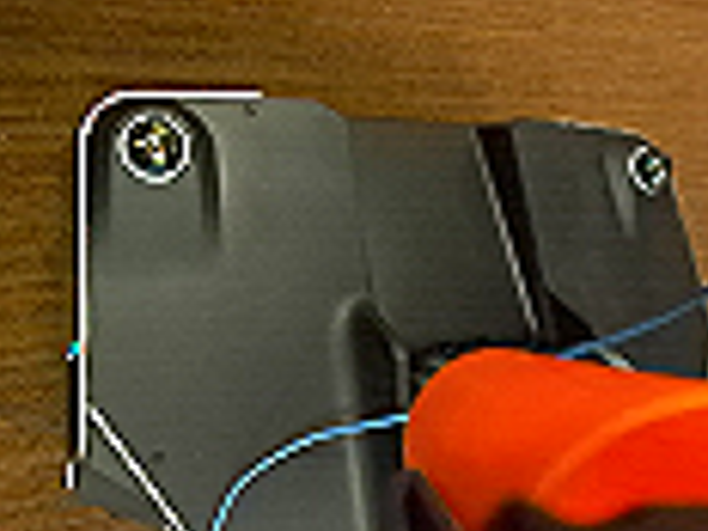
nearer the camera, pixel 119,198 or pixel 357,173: pixel 119,198
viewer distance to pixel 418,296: 0.53 m
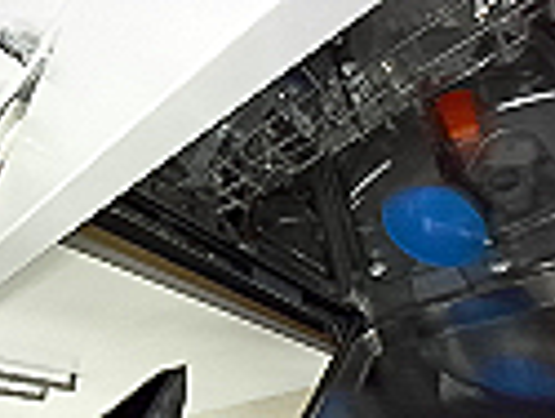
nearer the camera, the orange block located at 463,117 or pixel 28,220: pixel 28,220
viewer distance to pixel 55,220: 0.29 m
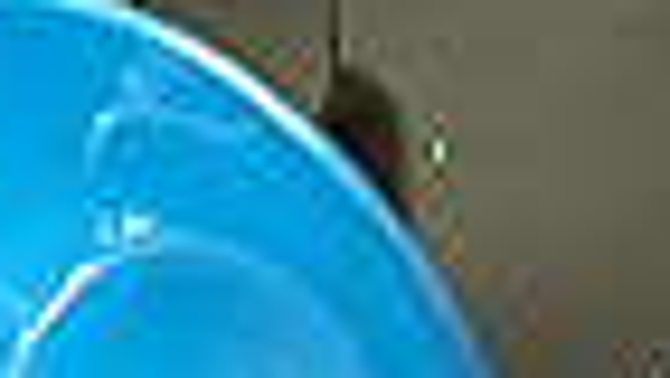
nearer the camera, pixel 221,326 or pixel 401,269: pixel 401,269
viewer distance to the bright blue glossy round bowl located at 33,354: 0.18 m
